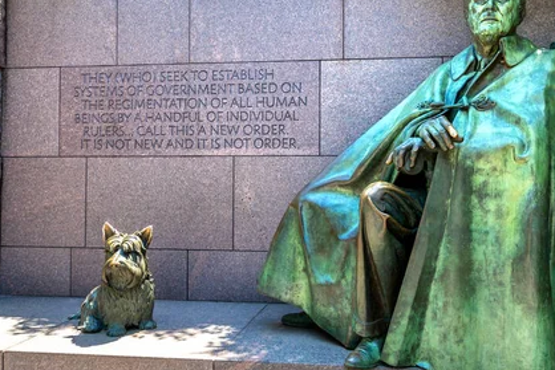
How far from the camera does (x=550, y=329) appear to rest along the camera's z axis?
3251 mm

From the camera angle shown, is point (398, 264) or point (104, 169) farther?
point (104, 169)

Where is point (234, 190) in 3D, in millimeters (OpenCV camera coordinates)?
(-422, 50, 5766)

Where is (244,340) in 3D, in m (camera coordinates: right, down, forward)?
(-0.23, 1.13, 4.30)

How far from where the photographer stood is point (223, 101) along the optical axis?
5.79 metres

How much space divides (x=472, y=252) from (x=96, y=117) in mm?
4135

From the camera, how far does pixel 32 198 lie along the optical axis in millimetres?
6128

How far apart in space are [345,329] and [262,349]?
0.59 metres

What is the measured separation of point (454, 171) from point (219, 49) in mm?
3107

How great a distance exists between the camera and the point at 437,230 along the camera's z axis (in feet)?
11.7

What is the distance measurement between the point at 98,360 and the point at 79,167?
2595 mm

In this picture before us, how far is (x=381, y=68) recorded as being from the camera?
551 centimetres

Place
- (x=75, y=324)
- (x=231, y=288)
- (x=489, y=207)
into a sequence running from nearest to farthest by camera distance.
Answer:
(x=489, y=207) < (x=75, y=324) < (x=231, y=288)

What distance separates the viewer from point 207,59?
582 cm

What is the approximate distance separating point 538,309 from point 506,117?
1.16 m

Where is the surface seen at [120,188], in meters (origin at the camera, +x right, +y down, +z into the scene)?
(-1.58, 0.04, 5.97)

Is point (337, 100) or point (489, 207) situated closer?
point (489, 207)

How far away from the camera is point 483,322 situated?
3371 millimetres

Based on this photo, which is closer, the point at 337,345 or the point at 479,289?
the point at 479,289

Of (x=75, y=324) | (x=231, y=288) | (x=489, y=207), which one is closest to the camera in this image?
(x=489, y=207)

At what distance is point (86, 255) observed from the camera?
19.7 ft

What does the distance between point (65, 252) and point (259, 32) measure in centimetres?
297

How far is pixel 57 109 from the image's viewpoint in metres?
6.11
